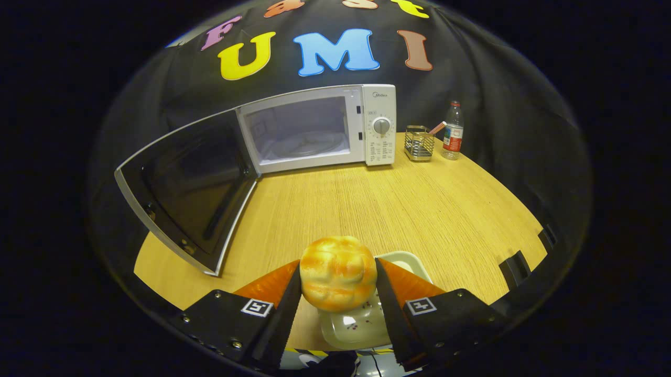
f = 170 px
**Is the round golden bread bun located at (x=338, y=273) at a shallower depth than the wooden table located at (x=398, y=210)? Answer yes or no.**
Yes.

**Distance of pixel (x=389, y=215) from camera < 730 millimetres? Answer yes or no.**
Yes.

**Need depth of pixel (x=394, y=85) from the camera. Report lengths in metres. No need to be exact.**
0.55 metres.

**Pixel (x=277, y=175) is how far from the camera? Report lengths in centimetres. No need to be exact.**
47 centimetres.

